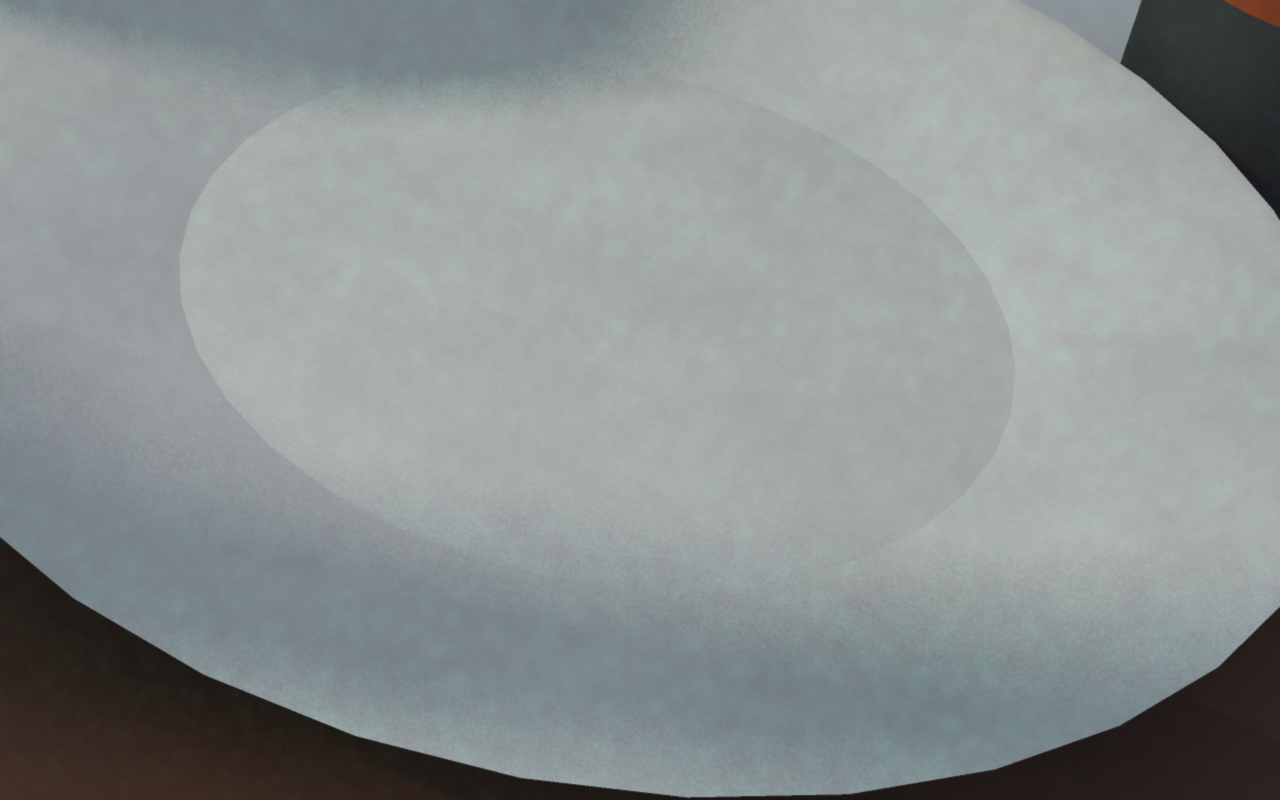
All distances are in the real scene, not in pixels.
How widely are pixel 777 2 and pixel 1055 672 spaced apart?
18.7 cm

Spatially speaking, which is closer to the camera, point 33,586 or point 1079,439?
point 33,586

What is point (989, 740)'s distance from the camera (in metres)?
0.33

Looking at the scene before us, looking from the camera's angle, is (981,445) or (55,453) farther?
(981,445)

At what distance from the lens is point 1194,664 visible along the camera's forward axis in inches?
13.83

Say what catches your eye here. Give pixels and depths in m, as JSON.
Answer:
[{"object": "plate", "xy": [639, 375], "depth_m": 0.405}]

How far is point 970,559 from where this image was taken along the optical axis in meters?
0.38

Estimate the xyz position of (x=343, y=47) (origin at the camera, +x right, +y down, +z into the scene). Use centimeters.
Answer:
(-5.6, -6.7, 46.1)

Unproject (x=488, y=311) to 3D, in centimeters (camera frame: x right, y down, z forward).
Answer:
(-2.6, -1.5, 41.1)

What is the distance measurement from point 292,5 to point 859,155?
0.11m

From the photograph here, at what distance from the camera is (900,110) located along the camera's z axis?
1.554 ft

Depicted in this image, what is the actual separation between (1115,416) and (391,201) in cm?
13.1

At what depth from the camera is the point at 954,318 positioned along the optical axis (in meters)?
0.43

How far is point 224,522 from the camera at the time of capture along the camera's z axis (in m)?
0.35

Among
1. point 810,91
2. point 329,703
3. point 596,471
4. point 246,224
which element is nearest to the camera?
point 329,703

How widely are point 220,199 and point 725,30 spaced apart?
0.12 metres

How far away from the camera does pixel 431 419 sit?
388 mm

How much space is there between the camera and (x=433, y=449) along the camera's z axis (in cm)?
38.2
